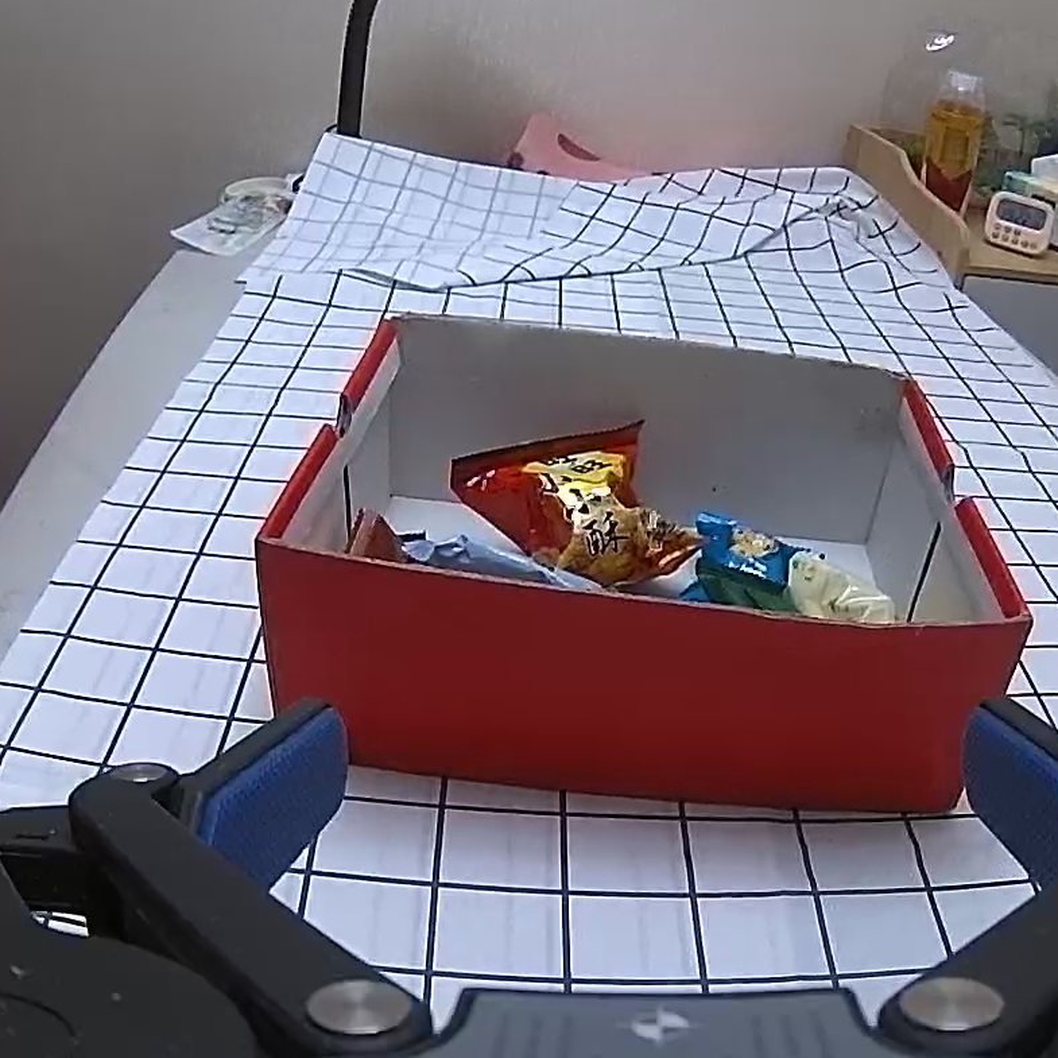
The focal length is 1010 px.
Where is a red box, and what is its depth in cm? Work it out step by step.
Pixel: (446, 674)
Endpoints: (264, 527), (1025, 608)
Size in the image = sqrt((1025 - 264)^2 + (608 - 527)^2) = 765 px
Actual size: about 28.1 cm
Depth = focal length * actual size / size in the image = 1010 * 28.1 / 765 = 37.1 cm
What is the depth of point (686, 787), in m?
0.388
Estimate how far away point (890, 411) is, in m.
0.533
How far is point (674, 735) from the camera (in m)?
0.368
